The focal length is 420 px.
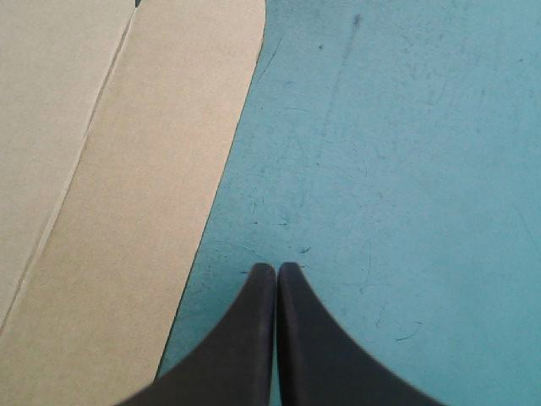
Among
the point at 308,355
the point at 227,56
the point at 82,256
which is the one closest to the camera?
the point at 308,355

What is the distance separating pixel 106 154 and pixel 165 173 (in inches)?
1.69

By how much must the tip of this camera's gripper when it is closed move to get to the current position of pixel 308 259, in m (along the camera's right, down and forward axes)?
(0.025, 0.020, 0.164)

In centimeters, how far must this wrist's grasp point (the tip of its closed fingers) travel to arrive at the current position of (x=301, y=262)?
16.6

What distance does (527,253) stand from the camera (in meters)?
0.30

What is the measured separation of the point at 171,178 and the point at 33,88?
11.8 cm

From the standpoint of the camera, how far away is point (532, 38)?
0.34 meters

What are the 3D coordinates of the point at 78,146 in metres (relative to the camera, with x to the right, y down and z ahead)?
(-0.133, -0.025, 0.292)

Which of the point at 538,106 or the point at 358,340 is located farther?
the point at 538,106

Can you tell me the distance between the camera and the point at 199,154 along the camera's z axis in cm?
29.7

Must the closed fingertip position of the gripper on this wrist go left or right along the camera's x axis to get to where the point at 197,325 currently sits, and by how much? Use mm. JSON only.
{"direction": "left", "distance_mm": 48}

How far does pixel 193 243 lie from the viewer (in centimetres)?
28.2

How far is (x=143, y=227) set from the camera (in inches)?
11.12

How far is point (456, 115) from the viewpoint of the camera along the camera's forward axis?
1.038ft

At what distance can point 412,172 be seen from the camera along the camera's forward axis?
304 mm

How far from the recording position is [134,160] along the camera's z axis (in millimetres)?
292

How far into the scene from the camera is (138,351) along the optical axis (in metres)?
0.27

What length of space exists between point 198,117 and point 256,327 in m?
0.24

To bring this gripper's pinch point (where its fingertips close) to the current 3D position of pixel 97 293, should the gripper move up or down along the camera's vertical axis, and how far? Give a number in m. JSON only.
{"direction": "down", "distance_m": 0.039}

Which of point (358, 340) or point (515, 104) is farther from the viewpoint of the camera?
point (515, 104)

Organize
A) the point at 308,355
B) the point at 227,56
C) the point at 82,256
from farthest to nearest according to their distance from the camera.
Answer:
the point at 227,56 > the point at 82,256 > the point at 308,355

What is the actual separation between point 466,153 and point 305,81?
0.426ft

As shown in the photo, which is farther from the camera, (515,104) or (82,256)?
(515,104)

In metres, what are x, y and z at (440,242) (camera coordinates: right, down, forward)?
(0.120, 0.041, 0.294)

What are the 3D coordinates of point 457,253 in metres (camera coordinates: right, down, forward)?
(0.131, 0.049, 0.293)

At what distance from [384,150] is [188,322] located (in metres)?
0.18

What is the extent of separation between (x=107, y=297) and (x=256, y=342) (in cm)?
22.2
